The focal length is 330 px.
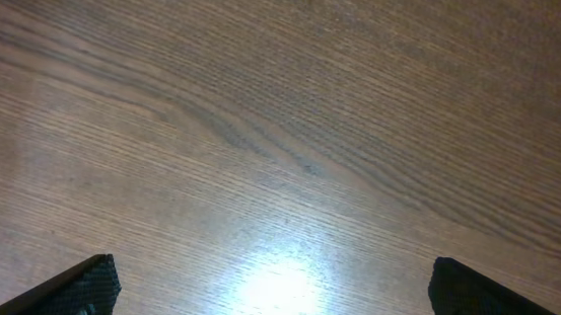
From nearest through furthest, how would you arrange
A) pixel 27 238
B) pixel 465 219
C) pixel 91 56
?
1. pixel 91 56
2. pixel 27 238
3. pixel 465 219

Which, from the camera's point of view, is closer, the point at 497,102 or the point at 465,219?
the point at 497,102

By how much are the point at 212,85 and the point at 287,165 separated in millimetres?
66

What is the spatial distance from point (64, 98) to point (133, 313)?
0.15 metres

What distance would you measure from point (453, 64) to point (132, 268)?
24.2 cm

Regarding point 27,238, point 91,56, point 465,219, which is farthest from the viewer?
point 465,219

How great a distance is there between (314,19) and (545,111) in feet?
0.53

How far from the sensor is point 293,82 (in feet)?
0.64

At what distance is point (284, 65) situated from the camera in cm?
19.1

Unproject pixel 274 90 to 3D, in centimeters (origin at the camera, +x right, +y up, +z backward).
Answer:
(-0.4, 4.0, -19.4)

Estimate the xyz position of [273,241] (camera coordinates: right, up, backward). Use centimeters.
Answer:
(-0.5, -5.6, -22.0)

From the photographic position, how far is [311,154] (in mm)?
206

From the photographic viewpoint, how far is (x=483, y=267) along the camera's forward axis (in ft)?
0.79

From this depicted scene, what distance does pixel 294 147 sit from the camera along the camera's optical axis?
0.670 ft

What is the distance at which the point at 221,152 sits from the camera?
200 millimetres

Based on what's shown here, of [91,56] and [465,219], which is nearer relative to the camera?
[91,56]

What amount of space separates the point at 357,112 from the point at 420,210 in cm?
8.2

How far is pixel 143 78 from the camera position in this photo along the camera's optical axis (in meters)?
0.18

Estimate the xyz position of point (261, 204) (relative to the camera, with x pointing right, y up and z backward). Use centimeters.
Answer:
(-1.3, -3.0, -21.2)

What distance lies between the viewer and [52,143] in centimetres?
18.9

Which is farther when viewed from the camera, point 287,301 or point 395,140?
point 287,301

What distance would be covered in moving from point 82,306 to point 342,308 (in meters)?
0.20

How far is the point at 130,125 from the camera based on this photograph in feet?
0.62
